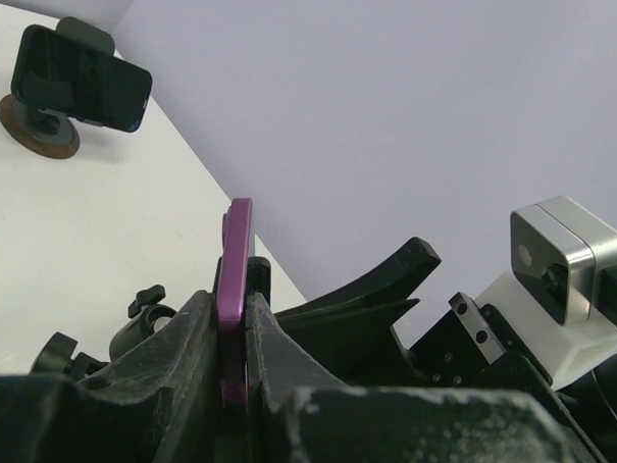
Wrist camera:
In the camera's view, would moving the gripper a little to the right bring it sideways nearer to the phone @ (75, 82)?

no

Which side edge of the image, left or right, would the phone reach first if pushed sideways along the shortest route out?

left

